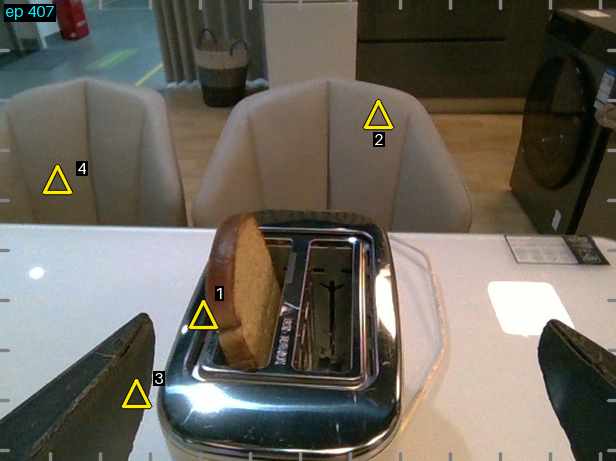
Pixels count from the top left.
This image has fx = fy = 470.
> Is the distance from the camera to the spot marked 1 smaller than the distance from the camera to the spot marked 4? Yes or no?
yes
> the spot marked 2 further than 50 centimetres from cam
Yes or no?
yes
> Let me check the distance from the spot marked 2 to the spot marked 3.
approx. 83.5 centimetres
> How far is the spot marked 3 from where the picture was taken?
approx. 9.0 centimetres
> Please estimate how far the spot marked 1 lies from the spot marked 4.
approx. 78.2 centimetres
